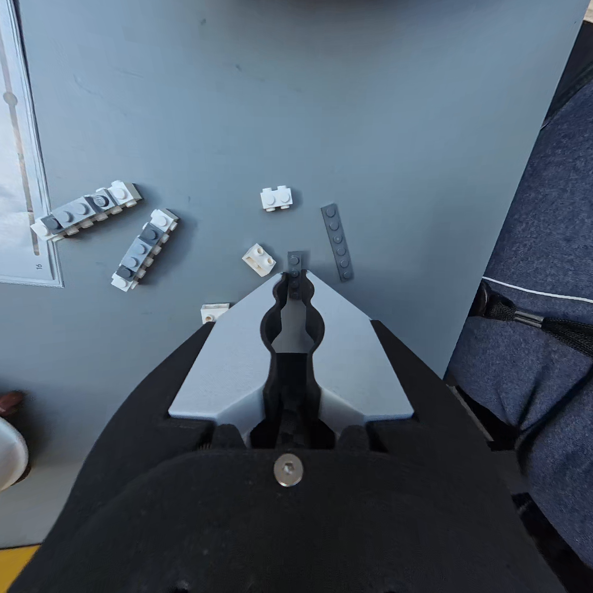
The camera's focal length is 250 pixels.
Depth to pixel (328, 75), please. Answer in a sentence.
The estimated depth of pixel (328, 75) from the camera is 4.9 inches.
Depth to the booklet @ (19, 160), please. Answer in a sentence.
The estimated depth of the booklet @ (19, 160) from the camera is 4.6 inches.
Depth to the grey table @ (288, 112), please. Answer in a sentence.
The estimated depth of the grey table @ (288, 112) from the camera is 5.0 inches.
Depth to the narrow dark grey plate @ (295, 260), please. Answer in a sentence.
The estimated depth of the narrow dark grey plate @ (295, 260) from the camera is 6.0 inches.
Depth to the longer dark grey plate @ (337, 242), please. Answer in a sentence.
The estimated depth of the longer dark grey plate @ (337, 242) from the camera is 5.9 inches.
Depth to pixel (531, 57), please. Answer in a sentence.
The estimated depth of pixel (531, 57) from the camera is 5.3 inches.
